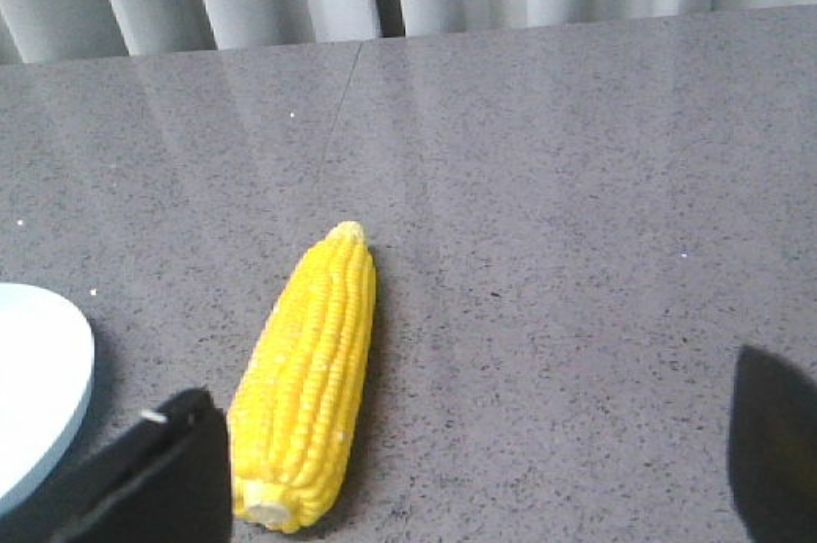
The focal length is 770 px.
Seen from the wrist camera, should the robot steer its gripper right or left to approach the corn?

Left.

Which answer, right or left, is the true side of the gripper where the corn sits in the camera view?

Left.

